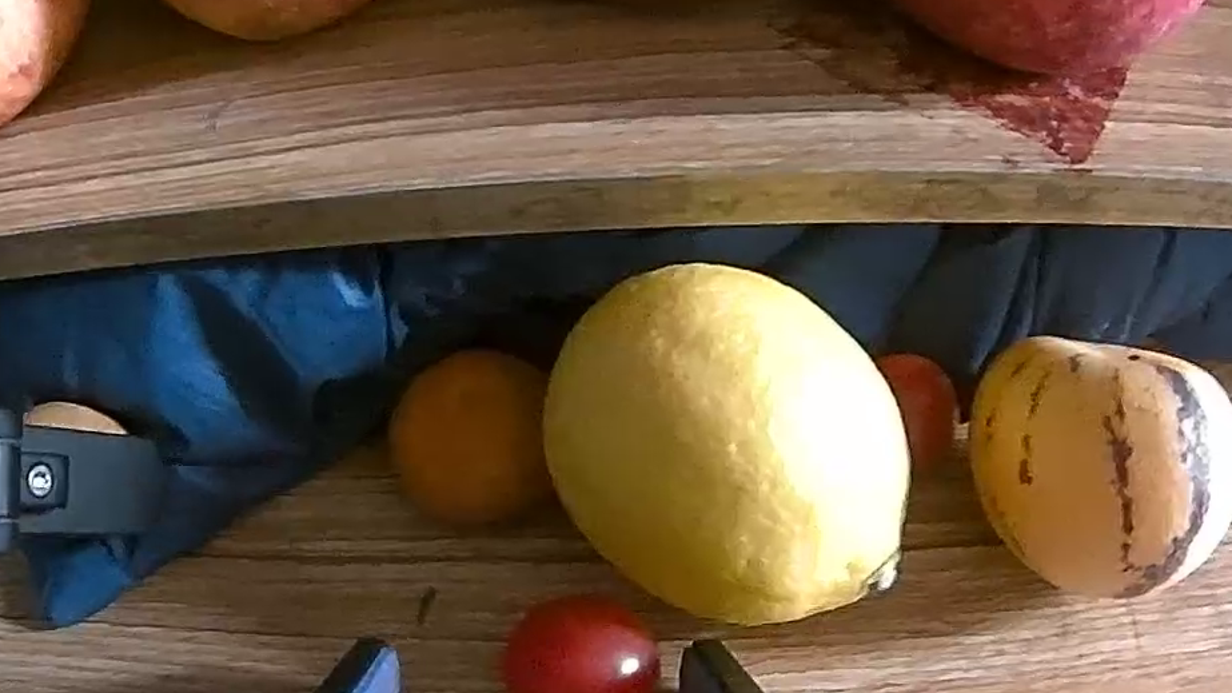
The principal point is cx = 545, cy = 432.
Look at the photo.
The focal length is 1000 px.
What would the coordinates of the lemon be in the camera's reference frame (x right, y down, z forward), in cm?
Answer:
(2.8, 0.3, 14.5)
